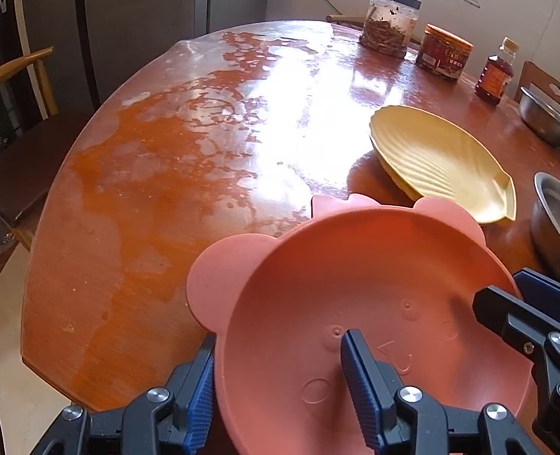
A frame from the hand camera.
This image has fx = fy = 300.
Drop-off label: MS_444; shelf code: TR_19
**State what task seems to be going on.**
The gripper seems to be picking up or moving the pink animal-shaped plate.

**what is distance of the counter @ x=172, y=172 to the camera
Report lengths in meters.**
0.193m.

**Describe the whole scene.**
A black gripper is at a shiny reddish-brown wooden table, with a pink animal-shaped plate with rounded ears held up close to the camera. A yellow dish lies behind it, with metal bowls at the right edge and jars and a small bottle at the far side. Parts of wooden chairs are visible around the table.

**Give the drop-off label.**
The drop-off label is MS_444.

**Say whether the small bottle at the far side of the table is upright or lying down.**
The small bottle is standing upright.

